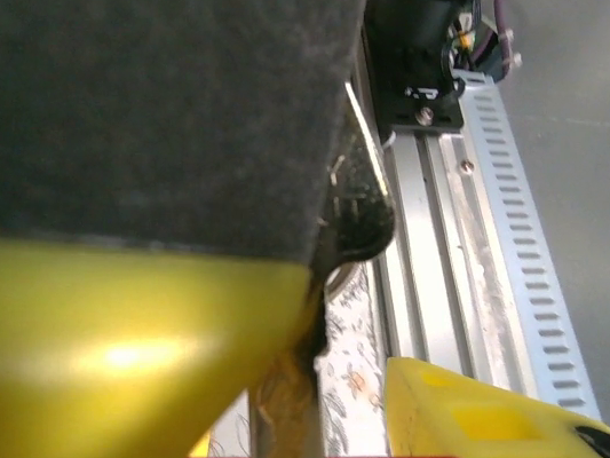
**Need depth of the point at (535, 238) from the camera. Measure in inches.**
13.2

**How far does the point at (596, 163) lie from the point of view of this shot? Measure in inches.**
15.1

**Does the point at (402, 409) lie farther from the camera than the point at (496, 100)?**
nope

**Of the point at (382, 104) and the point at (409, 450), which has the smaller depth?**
point at (409, 450)

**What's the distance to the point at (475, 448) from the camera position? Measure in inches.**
2.4

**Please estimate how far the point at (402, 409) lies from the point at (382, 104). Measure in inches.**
11.6

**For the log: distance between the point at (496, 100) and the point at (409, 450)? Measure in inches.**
14.8

